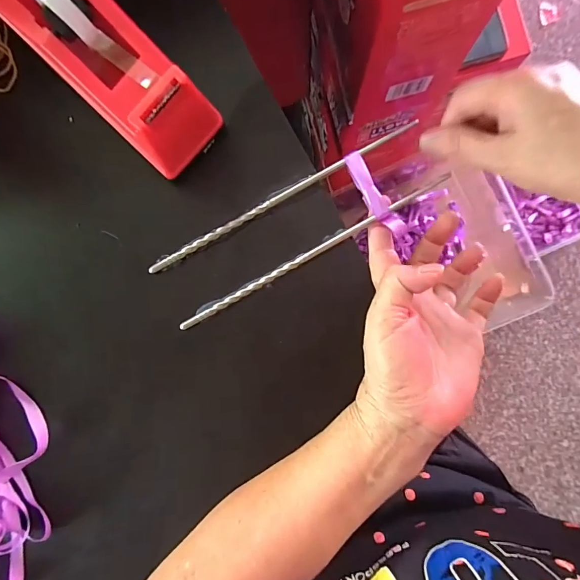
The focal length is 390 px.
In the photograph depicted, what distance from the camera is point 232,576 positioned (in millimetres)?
220

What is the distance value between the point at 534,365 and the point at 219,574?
1.046 metres

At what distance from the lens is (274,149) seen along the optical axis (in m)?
0.315

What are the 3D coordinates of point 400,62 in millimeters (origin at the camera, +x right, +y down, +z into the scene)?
(100, -208, 380)

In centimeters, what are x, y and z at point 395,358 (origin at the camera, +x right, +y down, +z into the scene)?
(6.1, 4.1, 22.7)

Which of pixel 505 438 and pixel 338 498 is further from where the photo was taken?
pixel 505 438

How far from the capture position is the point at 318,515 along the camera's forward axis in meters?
0.226

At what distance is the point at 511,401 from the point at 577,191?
3.126ft

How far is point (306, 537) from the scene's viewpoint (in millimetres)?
226

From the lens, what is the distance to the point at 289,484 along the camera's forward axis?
9.44 inches

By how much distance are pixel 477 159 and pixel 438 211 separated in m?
0.547

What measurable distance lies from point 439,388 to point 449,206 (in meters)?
0.610

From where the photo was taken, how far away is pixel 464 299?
29.75 inches

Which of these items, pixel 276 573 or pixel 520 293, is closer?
pixel 276 573

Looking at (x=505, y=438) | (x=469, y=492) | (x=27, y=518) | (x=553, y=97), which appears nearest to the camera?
(x=553, y=97)

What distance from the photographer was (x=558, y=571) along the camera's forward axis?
219mm

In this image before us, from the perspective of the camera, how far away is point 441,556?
0.243m

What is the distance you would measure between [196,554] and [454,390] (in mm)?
193

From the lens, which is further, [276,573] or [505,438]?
[505,438]

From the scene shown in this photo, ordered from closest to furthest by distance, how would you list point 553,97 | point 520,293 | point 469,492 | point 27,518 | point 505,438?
1. point 553,97
2. point 27,518
3. point 469,492
4. point 520,293
5. point 505,438

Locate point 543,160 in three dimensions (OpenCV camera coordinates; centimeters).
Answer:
(14.4, -7.3, 23.6)

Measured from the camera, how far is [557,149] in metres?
0.230

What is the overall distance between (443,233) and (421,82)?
0.225m
